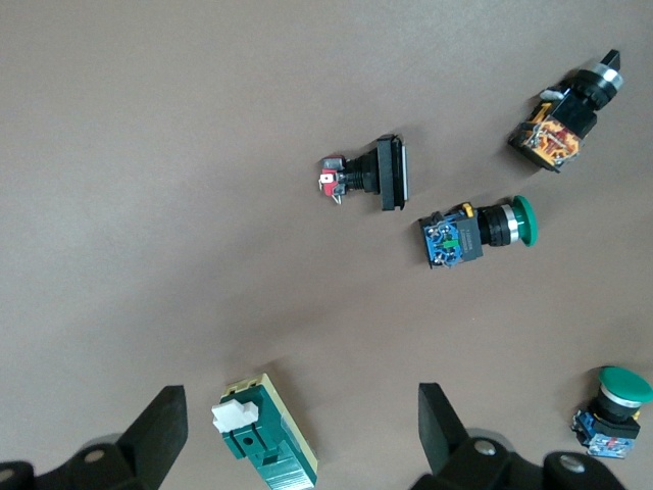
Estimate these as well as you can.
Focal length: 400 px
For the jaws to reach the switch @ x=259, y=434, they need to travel 47 mm left, 119 mm down and 158 mm forward.
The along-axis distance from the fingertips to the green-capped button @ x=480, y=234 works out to 124 mm.
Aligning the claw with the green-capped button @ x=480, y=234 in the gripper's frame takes 120 mm right and 54 mm up.
